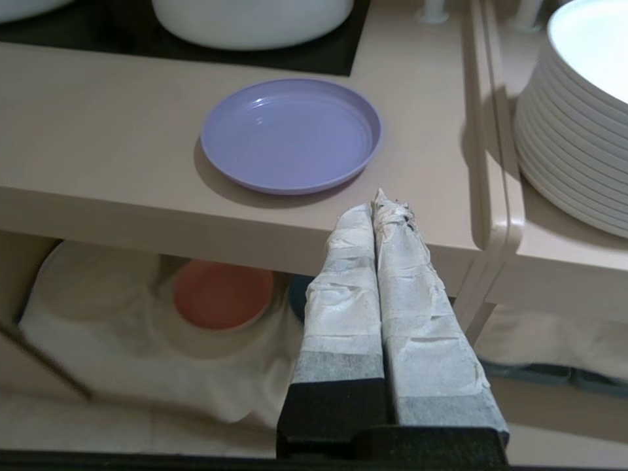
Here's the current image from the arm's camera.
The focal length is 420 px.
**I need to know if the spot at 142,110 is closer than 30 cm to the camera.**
No.

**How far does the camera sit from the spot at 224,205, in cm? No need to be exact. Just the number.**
41

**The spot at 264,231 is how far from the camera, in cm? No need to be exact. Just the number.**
41

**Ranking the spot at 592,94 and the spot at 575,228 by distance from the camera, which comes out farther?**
spot at 575,228

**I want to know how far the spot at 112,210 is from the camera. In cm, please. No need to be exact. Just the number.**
43

